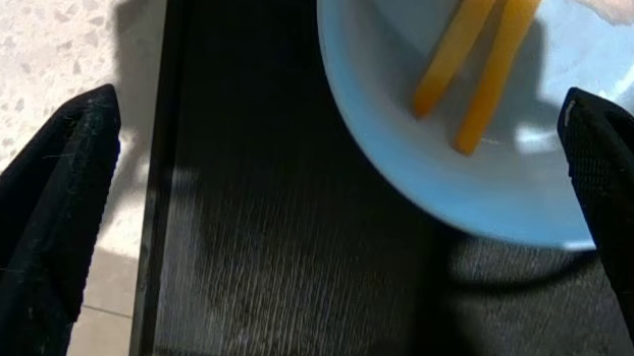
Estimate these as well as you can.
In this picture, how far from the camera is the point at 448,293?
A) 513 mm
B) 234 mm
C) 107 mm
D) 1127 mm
B) 234 mm
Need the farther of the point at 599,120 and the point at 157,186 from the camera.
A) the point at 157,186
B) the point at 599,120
A) the point at 157,186
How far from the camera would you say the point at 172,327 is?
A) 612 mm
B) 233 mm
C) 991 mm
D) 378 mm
B) 233 mm
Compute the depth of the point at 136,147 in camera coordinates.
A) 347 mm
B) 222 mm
B) 222 mm
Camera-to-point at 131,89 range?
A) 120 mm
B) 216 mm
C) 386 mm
B) 216 mm
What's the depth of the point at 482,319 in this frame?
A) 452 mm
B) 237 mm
B) 237 mm
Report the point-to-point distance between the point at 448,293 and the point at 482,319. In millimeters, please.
16 mm
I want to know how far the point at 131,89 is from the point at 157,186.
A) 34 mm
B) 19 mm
A) 34 mm
